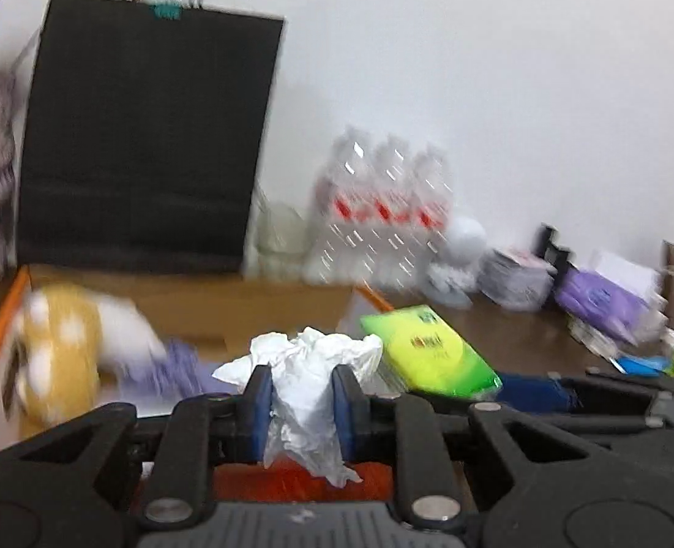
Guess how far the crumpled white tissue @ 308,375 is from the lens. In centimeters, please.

14.0 centimeters.

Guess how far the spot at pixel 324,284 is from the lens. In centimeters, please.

46.1 centimeters.

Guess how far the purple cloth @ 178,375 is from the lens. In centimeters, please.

27.7 centimeters.

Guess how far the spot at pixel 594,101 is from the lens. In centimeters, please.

74.5 centimeters.

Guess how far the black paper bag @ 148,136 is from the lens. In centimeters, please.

41.7 centimeters.

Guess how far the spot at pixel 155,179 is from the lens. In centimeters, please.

43.4 centimeters.

